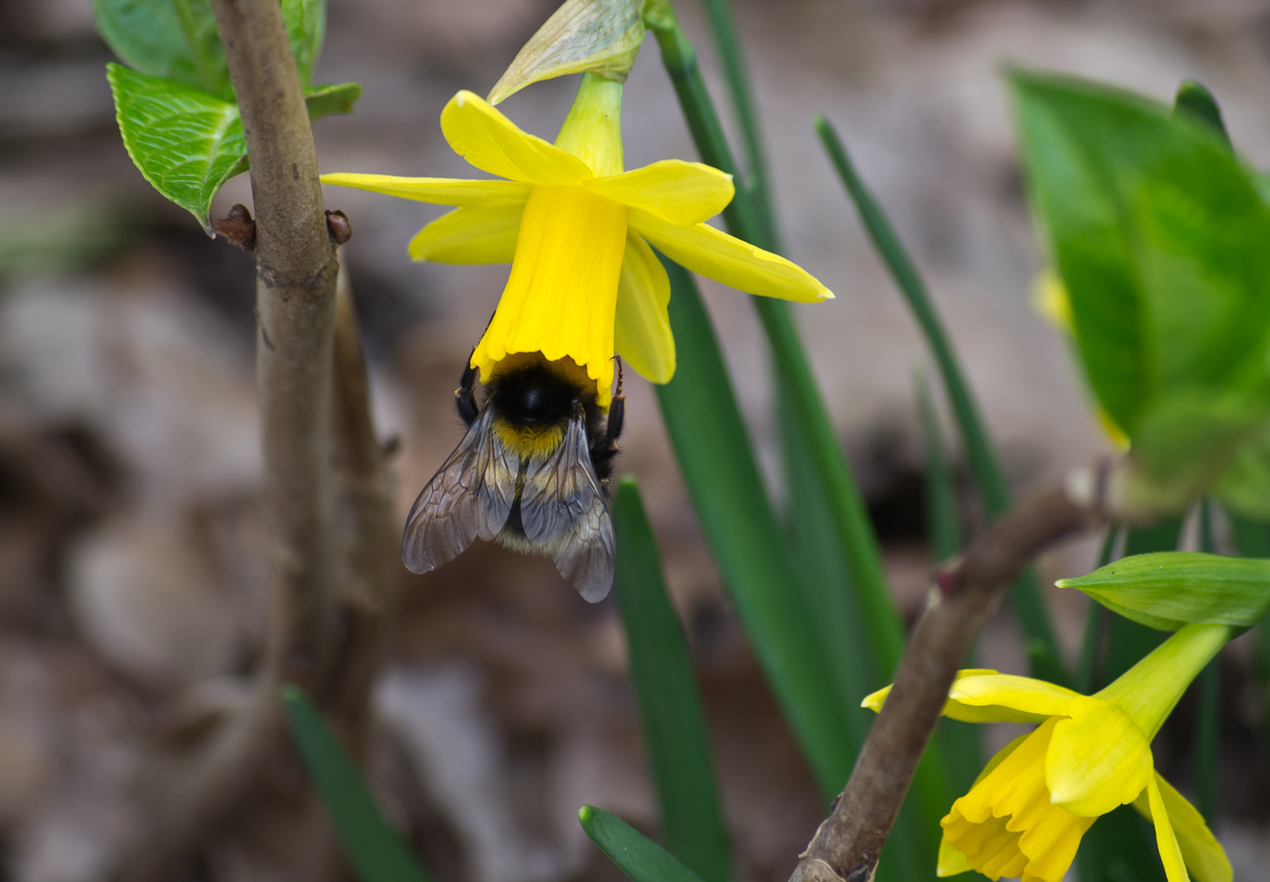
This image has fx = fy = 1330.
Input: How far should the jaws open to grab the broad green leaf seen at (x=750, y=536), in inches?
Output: 0.3 inches.
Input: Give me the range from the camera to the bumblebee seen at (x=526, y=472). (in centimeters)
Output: 13.2 centimeters.
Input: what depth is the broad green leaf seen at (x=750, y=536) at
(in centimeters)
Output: 15.4 centimeters.
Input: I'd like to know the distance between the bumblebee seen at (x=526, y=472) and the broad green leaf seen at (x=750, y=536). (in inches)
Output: 1.3 inches.
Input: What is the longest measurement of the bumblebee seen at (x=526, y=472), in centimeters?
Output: 2.6 centimeters.
